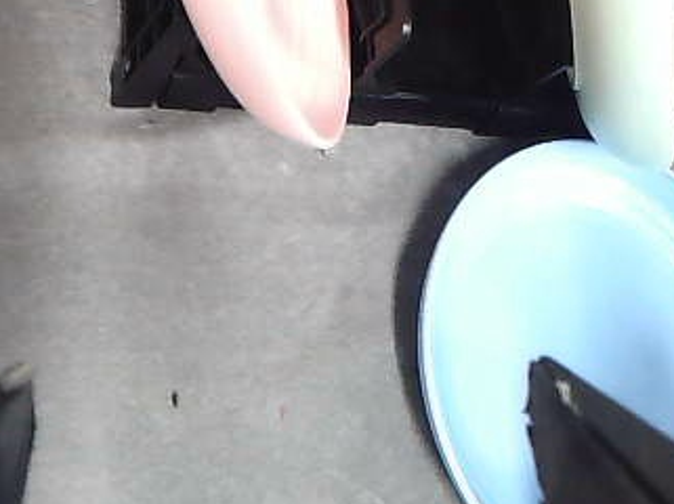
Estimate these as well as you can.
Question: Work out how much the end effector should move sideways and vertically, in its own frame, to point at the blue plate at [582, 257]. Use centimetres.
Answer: right: 13.6 centimetres; down: 12.3 centimetres

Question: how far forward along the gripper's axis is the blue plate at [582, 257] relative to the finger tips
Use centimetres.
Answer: 29.0 centimetres

